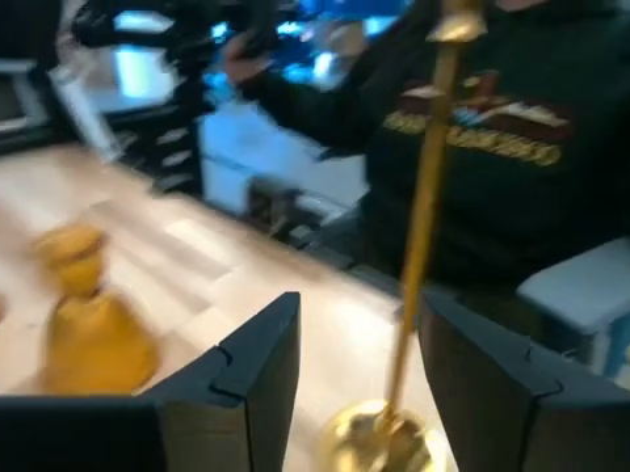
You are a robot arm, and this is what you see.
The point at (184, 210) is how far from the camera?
The point at (184, 210) sits about 50 cm away.
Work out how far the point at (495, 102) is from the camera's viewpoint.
It's roughly 57 cm from the lens.
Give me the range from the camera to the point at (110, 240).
The depth is 43 cm.
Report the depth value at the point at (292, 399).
About 9 cm from the camera.
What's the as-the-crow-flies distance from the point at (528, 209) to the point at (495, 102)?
I get 15 cm.
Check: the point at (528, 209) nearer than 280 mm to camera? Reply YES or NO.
NO
